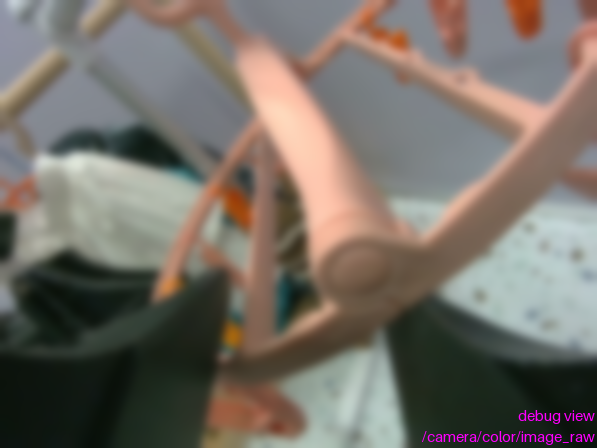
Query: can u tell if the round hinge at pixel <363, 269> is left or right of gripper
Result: right
